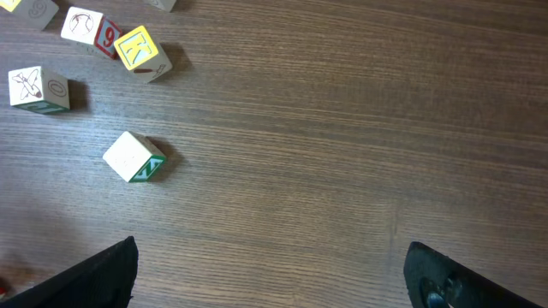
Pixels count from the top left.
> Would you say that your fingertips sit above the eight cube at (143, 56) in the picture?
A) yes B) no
B) no
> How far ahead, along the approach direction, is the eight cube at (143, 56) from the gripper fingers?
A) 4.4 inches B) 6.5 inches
B) 6.5 inches
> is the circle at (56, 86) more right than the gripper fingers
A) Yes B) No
B) No
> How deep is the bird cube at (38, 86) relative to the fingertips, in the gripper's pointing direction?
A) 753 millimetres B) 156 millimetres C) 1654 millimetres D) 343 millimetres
B) 156 millimetres
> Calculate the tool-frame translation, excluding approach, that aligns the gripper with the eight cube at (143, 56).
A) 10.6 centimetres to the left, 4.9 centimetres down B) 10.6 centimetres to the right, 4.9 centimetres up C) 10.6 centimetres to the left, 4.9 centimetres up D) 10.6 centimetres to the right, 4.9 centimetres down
C) 10.6 centimetres to the left, 4.9 centimetres up
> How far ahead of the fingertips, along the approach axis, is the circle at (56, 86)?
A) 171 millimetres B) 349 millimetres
A) 171 millimetres
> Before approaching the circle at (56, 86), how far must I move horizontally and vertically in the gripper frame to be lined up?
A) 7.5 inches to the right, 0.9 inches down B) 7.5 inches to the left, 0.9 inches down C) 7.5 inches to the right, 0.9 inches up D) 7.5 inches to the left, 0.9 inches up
D) 7.5 inches to the left, 0.9 inches up
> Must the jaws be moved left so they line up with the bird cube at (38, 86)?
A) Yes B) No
A) Yes
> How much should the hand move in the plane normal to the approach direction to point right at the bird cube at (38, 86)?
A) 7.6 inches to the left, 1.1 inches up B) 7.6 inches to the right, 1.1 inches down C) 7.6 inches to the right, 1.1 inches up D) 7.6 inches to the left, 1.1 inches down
A) 7.6 inches to the left, 1.1 inches up
